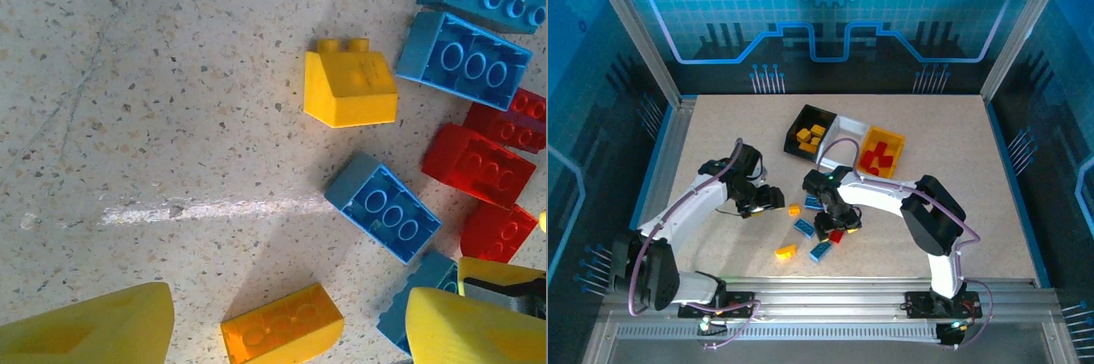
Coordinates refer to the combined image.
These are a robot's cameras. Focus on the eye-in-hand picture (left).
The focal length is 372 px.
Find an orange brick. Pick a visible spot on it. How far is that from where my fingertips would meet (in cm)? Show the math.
Where the fingertips would meet: pixel (288, 305), depth ≈ 9.3 cm
Orange brick: pixel (282, 332), depth ≈ 19.9 cm
Forward = object depth - fingertip depth = 19.9 - 9.3 = 10.6 cm
Right of the fingertips ≈ -0.2 cm
Down from the fingertips ≈ 5.3 cm
Distance = sqrt(forward^2 + right^2 + down^2) = sqrt(10.6^2 + (-0.2)^2 + 5.3^2) = 11.9 cm
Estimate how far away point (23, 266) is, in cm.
16.2
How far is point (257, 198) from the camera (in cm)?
19.1
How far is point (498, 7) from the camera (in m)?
0.174
